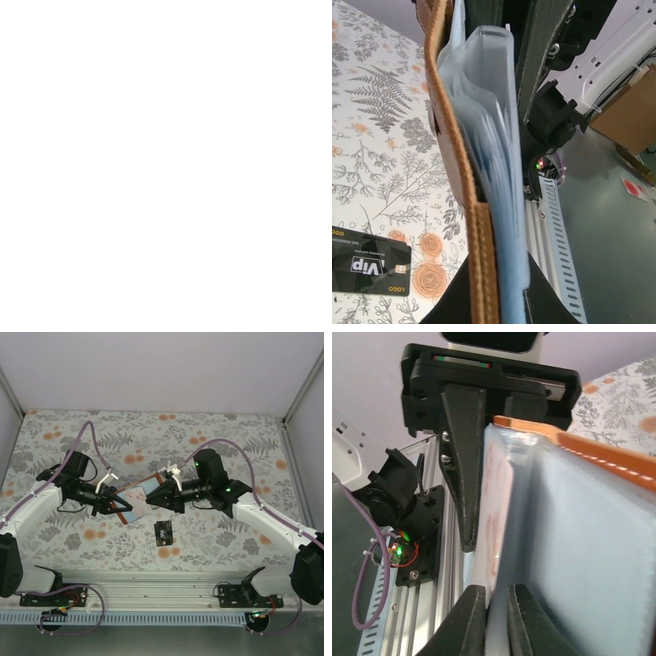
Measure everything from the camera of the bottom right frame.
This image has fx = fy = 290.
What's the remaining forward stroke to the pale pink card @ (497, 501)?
Estimated 0.019 meters.
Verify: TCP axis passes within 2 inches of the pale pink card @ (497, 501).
Yes
